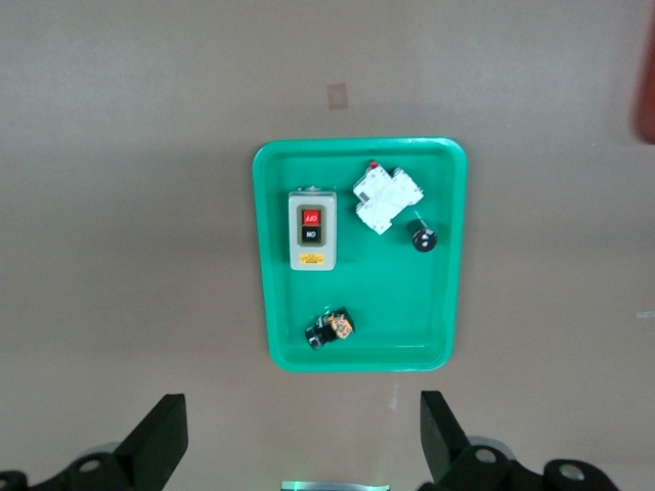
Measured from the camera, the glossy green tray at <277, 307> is 55 centimetres away.
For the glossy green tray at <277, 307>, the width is 26 centimetres.
